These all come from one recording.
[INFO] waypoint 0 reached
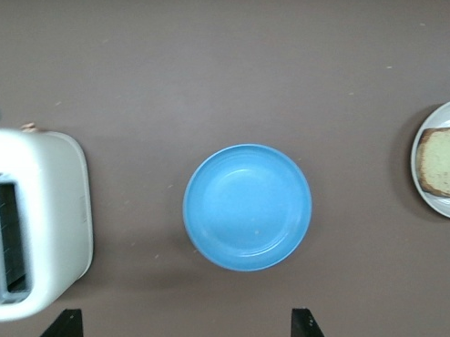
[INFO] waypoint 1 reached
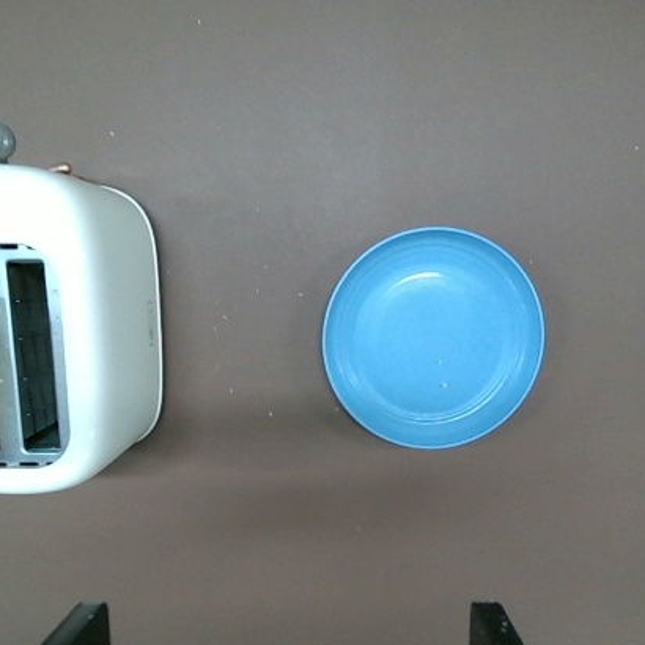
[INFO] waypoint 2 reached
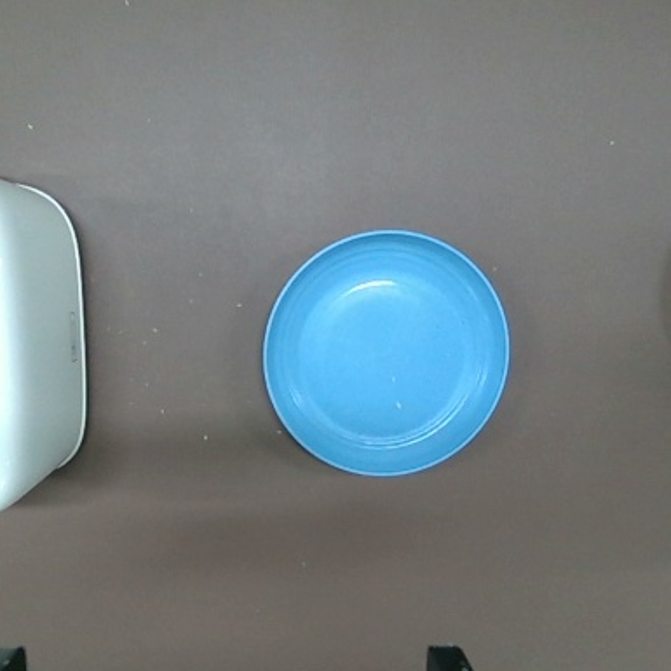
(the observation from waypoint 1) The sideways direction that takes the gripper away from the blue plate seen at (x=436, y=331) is left.
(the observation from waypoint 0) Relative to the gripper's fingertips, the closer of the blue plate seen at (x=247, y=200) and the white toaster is the white toaster.
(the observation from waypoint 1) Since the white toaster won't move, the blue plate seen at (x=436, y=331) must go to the left in the image to meet it.
